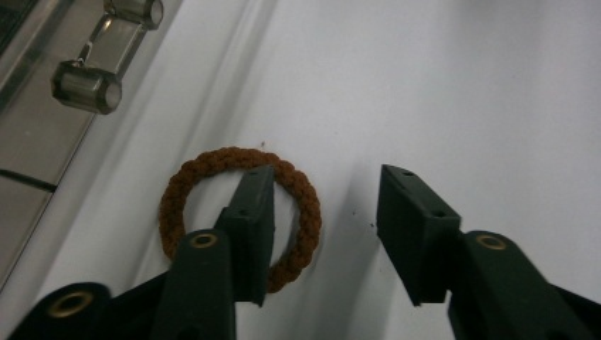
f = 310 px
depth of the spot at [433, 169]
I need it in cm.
The spot at [433, 169] lies at roughly 12.2 cm from the camera.
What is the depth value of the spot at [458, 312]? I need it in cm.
Looking through the camera, the spot at [458, 312] is about 6.5 cm away.
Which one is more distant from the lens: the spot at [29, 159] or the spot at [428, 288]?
Of the pair the spot at [29, 159] and the spot at [428, 288], the one farther out is the spot at [29, 159].
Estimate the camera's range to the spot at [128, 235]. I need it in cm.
The spot at [128, 235] lies at roughly 10.9 cm from the camera.
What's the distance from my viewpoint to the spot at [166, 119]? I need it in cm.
The spot at [166, 119] has a depth from the camera of 12.2 cm.
